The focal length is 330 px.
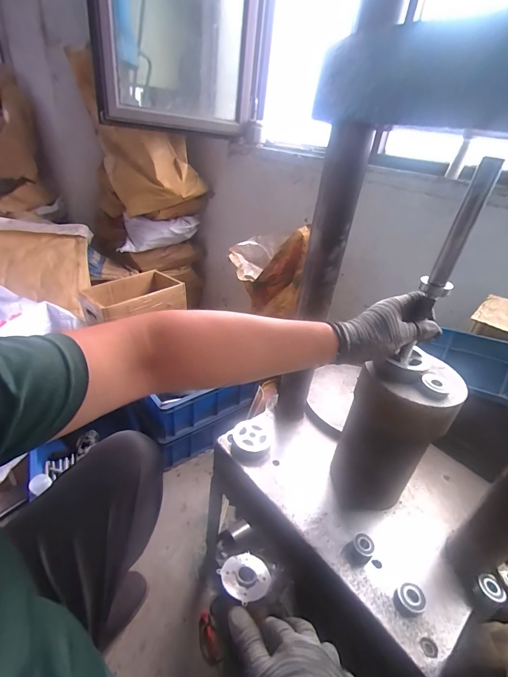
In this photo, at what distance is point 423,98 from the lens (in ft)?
1.269

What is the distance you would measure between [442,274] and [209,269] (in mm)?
1599

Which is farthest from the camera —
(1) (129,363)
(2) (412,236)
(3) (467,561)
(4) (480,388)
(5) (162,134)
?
(5) (162,134)

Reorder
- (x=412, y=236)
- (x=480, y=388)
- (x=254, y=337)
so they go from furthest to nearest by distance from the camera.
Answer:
1. (x=412, y=236)
2. (x=480, y=388)
3. (x=254, y=337)

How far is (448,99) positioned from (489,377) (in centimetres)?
54.4

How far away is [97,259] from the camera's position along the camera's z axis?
5.729 ft

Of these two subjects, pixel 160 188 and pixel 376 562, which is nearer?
pixel 376 562

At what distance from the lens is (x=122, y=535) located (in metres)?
0.512

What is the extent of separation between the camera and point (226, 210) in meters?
1.695

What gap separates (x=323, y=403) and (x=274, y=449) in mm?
180

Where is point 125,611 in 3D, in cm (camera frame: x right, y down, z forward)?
(-29.0, 61.5, 75.1)

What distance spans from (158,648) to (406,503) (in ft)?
2.095

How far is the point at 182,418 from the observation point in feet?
3.460

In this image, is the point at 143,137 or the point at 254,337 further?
the point at 143,137

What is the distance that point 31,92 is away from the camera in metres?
1.713

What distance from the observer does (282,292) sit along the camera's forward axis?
4.199 ft

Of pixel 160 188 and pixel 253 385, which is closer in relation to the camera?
pixel 253 385

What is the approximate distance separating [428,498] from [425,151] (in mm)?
1109

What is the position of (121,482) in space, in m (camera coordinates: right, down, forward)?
(-0.215, 0.234, 0.540)

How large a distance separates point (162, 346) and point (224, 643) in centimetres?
69.8

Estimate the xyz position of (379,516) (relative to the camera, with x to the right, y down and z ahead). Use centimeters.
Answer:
(22.0, 31.1, 58.1)

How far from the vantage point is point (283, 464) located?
2.132ft

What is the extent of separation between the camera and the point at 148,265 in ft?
5.783
